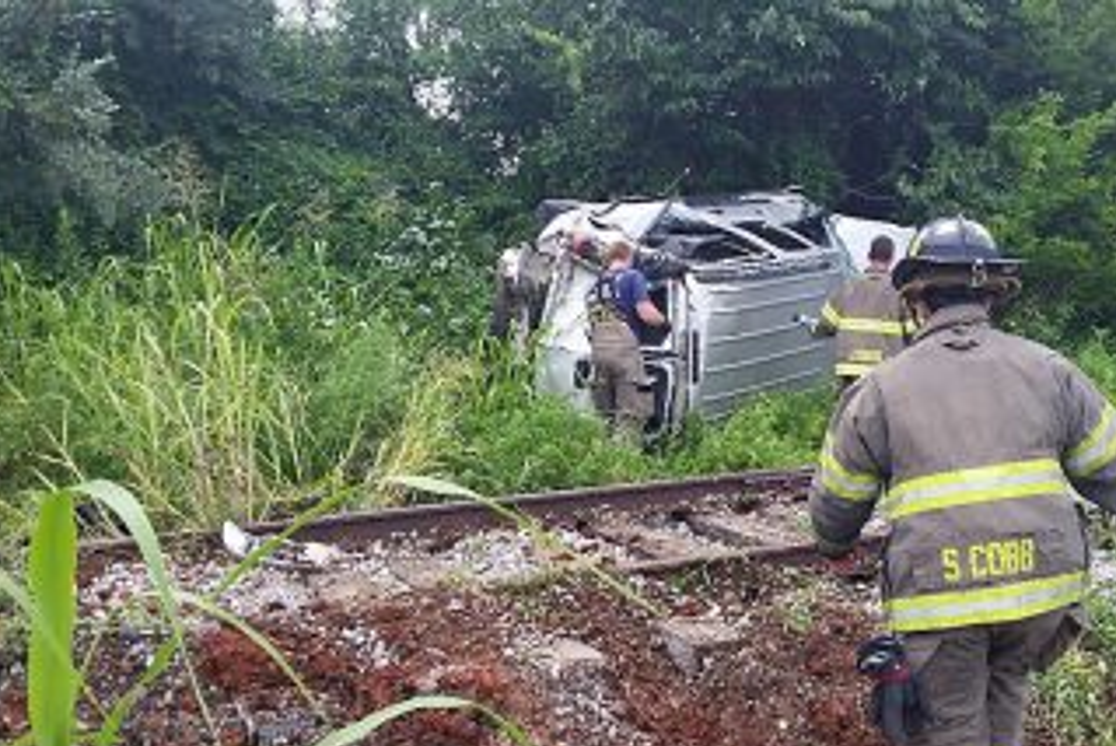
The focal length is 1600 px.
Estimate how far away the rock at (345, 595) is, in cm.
574.4
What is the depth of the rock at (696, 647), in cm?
513.3
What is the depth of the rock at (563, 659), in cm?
485.5
